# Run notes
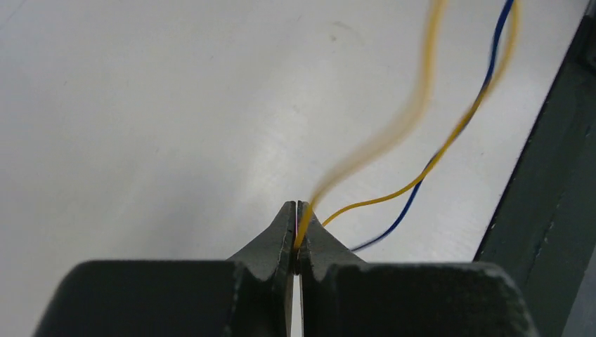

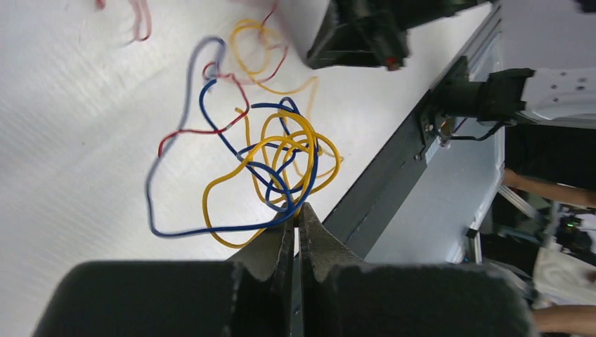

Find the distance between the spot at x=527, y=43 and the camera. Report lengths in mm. Depth: 687 mm.
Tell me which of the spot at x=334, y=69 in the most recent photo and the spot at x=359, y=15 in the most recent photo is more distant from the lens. The spot at x=334, y=69 in the most recent photo lies farther out.
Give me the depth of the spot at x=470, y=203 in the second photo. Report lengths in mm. Estimated at 814 mm.
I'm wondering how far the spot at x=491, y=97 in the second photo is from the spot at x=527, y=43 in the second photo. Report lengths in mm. Straight line: 348 mm.
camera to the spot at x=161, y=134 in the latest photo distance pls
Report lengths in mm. Looks like 230 mm.
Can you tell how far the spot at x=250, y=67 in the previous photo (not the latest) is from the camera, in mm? 259 mm from the camera.
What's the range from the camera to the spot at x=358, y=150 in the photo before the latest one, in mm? It's about 277 mm away.
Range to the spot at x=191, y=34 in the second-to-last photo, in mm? That's 250 mm.
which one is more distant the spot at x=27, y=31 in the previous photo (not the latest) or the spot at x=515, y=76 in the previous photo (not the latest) Farther: the spot at x=515, y=76 in the previous photo (not the latest)
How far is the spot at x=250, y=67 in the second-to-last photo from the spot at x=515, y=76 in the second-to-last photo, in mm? Looks like 281 mm.
